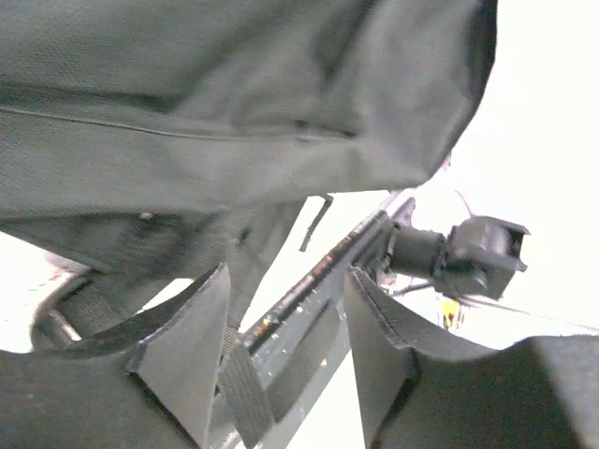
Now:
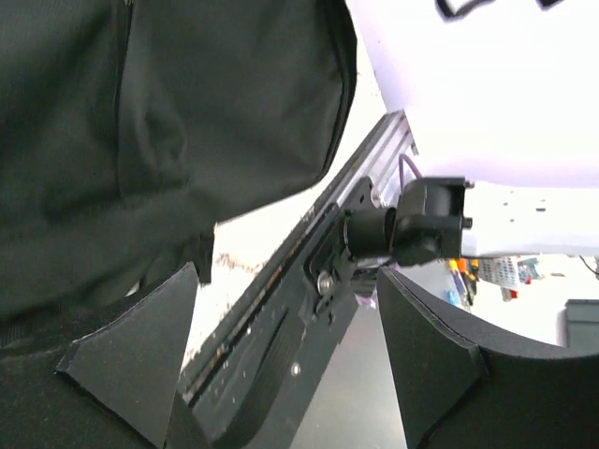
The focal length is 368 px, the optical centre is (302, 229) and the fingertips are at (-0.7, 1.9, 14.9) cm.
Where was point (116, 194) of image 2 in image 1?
[300, 123]
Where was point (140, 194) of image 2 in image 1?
[321, 131]
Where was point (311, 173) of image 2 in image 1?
[425, 174]
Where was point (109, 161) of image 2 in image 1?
[317, 89]
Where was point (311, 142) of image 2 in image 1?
[429, 146]
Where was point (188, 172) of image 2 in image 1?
[361, 127]
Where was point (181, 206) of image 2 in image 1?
[338, 159]
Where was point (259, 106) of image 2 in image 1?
[403, 93]
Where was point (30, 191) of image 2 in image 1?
[230, 94]
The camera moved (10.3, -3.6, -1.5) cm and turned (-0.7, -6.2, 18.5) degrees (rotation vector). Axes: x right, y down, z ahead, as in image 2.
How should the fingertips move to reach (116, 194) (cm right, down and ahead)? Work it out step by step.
Match in image 1: (300, 123)
Lens distortion: small
With the camera's turn undone = (300, 123) rotated by (0.7, 6.2, -18.5) degrees = (305, 118)
Shift in x = 305 - 116 = 189 px
Pixels from centre = 305 - 302 = 3 px
Depth = (focal length * move right - pixels from centre * move ahead) / shift = (368 * 10.3 - 3 * (-1.5)) / 189 = (3790.4 - (-4.5)) / 189 = 3794.9 / 189 = 20.1 cm
Right of the camera = (x - centre x) * depth / focal length = (116 - 302) * 20.1 / 368 = -10.2 cm
Down from the camera = (y - centre y) * depth / focal length = (194 - 229) * 20.1 / 368 = -1.9 cm
Offset = (right, down, depth) - fingertips = (-10.2, -1.9, 20.1) - (-0.7, 1.9, 14.9) = (-9.5, -3.8, 5.2) cm
Between the fingers? no
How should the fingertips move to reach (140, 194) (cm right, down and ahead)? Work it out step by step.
Match in image 1: (321, 131)
Lens distortion: small
With the camera's turn undone = (321, 131) rotated by (0.7, 6.2, -18.5) degrees = (327, 118)
Shift in x = 327 - 140 = 187 px
Pixels from centre = 327 - 302 = 25 px
Depth = (focal length * move right - pixels from centre * move ahead) / shift = (368 * 10.3 - 25 * (-1.5)) / 187 = (3790.4 - (-37.5)) / 187 = 3827.9 / 187 = 20.5 cm
Right of the camera = (x - centre x) * depth / focal length = (140 - 302) * 20.5 / 368 = -9.0 cm
Down from the camera = (y - centre y) * depth / focal length = (194 - 229) * 20.5 / 368 = -1.9 cm
Offset = (right, down, depth) - fingertips = (-9.0, -1.9, 20.5) - (-0.7, 1.9, 14.9) = (-8.3, -3.8, 5.6) cm
Between the fingers? no
